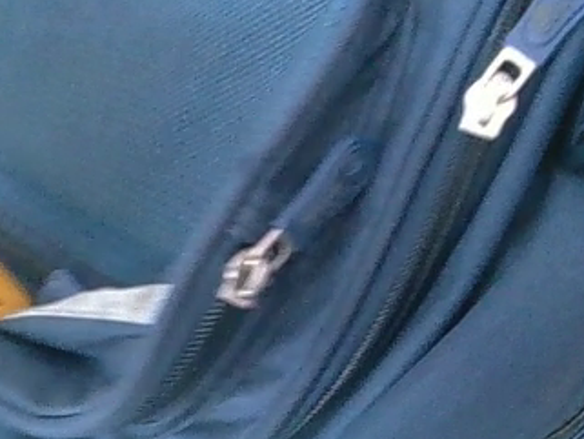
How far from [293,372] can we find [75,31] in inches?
4.93

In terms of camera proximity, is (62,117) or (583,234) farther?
(62,117)

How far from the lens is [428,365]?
5.64 inches

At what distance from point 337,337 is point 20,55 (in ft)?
0.501

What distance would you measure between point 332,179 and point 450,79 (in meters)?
0.029

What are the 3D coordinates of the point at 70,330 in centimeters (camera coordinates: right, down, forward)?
(-5.5, 2.7, 17.6)

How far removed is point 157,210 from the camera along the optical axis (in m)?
0.174

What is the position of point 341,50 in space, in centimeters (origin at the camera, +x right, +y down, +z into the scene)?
(0.9, -3.2, 13.7)

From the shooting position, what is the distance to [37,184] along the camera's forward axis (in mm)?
214

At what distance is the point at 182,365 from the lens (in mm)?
145

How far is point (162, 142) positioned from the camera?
176 mm

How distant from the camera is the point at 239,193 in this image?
0.135 meters

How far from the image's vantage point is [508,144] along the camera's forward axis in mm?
135

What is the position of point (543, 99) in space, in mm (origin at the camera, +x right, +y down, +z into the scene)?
(47, -22, 132)

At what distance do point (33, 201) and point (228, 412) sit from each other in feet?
0.329

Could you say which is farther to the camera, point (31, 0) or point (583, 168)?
point (31, 0)

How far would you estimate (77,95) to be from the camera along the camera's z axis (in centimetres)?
20.5

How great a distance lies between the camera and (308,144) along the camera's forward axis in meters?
0.138

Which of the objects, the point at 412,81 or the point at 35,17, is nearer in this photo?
the point at 412,81

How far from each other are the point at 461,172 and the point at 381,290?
28mm
